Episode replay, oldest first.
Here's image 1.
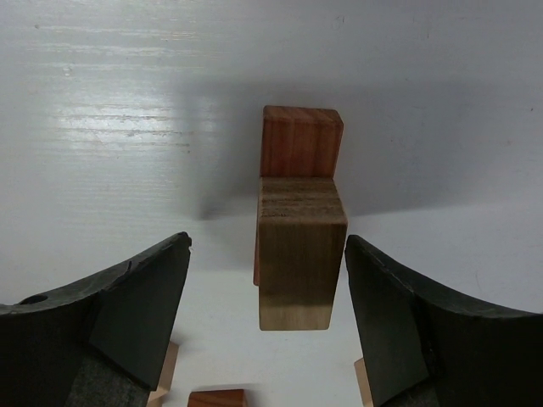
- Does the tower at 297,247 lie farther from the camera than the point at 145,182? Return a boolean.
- false
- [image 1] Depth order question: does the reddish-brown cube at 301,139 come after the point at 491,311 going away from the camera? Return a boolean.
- true
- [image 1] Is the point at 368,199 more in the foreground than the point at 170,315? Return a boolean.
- false
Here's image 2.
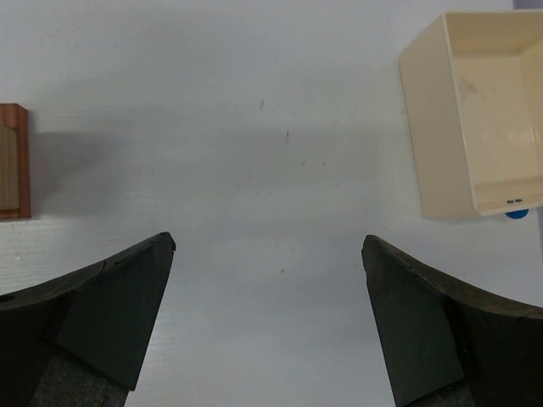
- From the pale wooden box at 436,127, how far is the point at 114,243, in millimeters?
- 290 mm
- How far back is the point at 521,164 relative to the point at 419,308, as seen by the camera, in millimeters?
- 258 mm
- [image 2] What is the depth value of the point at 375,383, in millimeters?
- 304 mm
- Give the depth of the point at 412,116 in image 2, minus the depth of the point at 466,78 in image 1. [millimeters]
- 192 mm
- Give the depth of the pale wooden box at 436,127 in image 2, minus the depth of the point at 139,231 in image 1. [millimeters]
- 123 mm
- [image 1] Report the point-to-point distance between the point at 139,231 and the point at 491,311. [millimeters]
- 148 mm
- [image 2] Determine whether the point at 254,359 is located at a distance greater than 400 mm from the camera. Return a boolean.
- false
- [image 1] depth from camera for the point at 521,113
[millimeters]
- 136 mm
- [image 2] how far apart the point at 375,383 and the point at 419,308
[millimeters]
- 259 mm
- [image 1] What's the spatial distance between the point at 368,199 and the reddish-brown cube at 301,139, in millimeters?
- 52 mm
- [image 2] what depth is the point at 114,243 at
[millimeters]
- 273 mm
